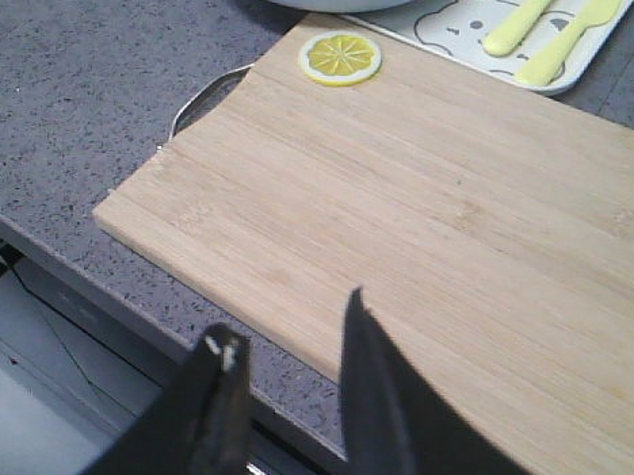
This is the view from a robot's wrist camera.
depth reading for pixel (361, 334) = 4.2 inches
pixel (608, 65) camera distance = 19.1 inches
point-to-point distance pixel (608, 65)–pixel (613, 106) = 1.7 inches
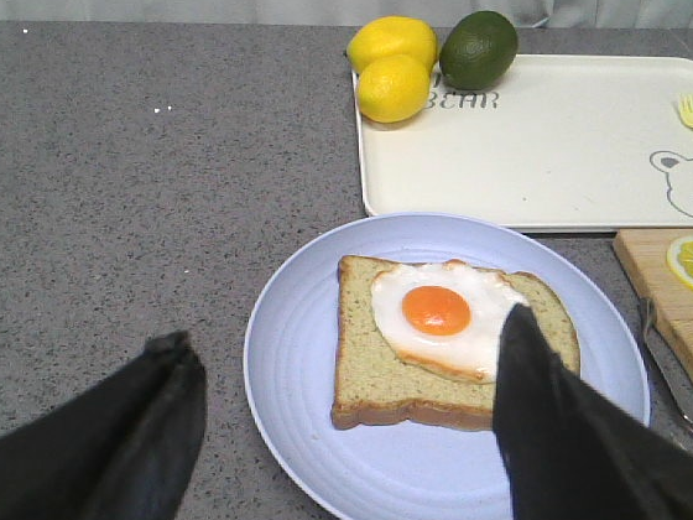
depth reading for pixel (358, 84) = 21.1 inches
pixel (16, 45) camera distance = 25.1 inches
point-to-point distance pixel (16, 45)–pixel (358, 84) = 14.7 inches
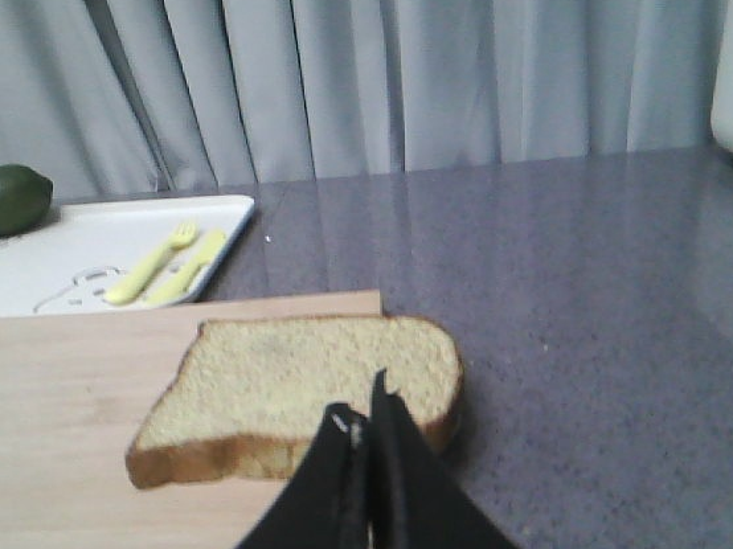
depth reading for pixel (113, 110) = 29.1 inches
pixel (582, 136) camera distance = 29.4 inches
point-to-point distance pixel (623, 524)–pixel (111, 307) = 14.5 inches
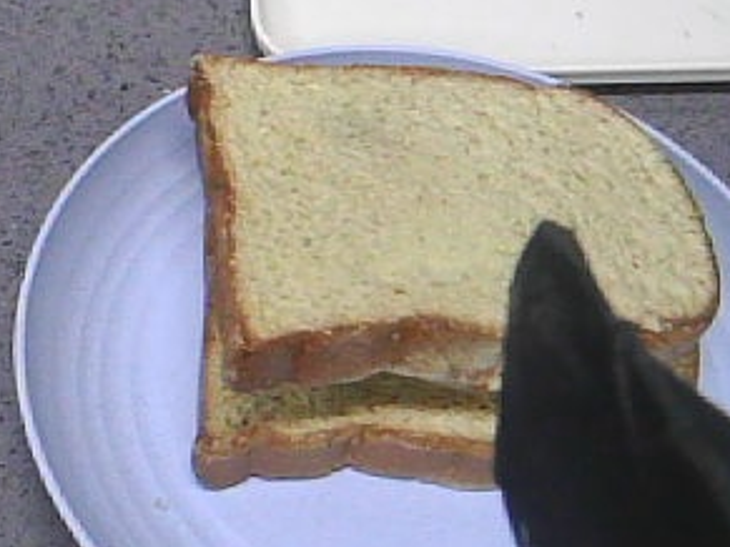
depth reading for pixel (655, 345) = 13.1 inches
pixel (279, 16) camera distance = 18.6 inches
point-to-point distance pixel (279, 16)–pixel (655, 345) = 8.3 inches
